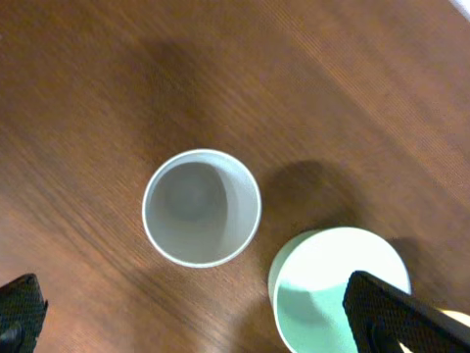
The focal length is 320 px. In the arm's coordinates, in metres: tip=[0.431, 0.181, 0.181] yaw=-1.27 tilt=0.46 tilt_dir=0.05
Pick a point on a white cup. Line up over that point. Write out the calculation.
White cup: pixel (202, 202)
Spot straight below the gripper: (170, 211)
Offset right in the image ~ 0.029 m
Offset up in the image ~ 0.009 m
Image right, in the arm's axes = (cos(yaw), sin(yaw)) = (cos(-1.27), sin(-1.27)) = (0.296, -0.955)
Image up, in the arm's axes = (-sin(yaw), cos(yaw)) = (0.955, 0.296)
Move = offset right * image right + offset up * image up = 0.029 * (0.296, -0.955) + 0.009 * (0.955, 0.296) = (0.017, -0.025) m
Target = tip + move = (0.431, 0.181) + (0.017, -0.025) = (0.448, 0.156) m
Distance to move = sqrt(0.017**2 + (-0.025)**2) = 0.030 m
Lined up already (within 0.02 m)? 0.030 >= 0.02, so no
